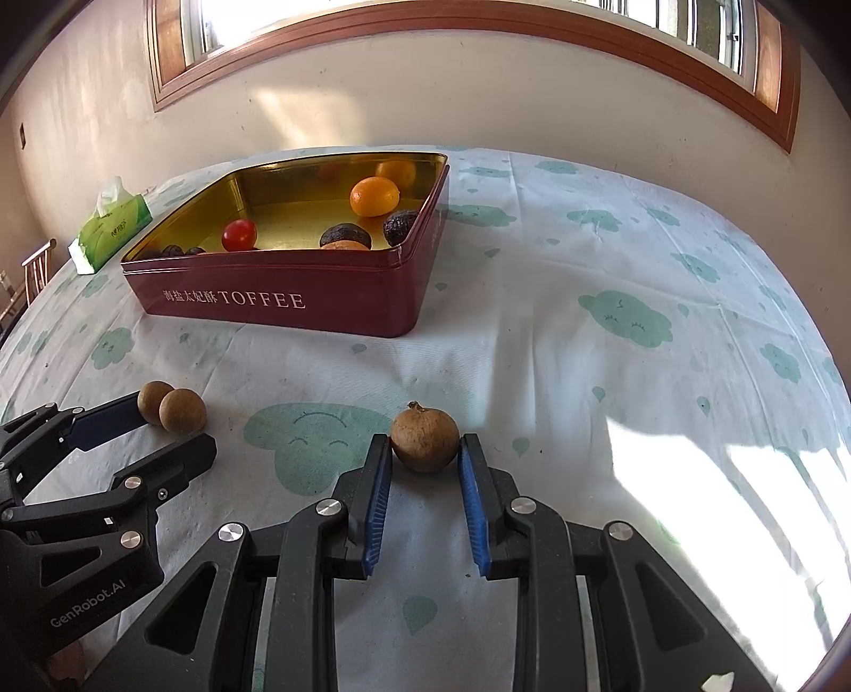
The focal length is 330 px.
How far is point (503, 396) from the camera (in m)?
0.143
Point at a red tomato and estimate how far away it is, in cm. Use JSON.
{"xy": [240, 234], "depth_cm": 21.7}
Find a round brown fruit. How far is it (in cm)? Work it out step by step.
Location: (424, 436)
Endpoints: (391, 428), (457, 450)
Size in pixels = √((457 − 391)² + (450 − 428)²) = 70 px
True size ≈ 2.5 cm
Depth = focal length × true size ÷ size in pixels = 330 × 2.5 ÷ 70 = 11.8 cm
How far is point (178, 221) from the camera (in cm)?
21.6
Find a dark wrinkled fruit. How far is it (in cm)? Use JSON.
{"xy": [344, 231], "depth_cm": 18.6}
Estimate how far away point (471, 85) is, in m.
0.415
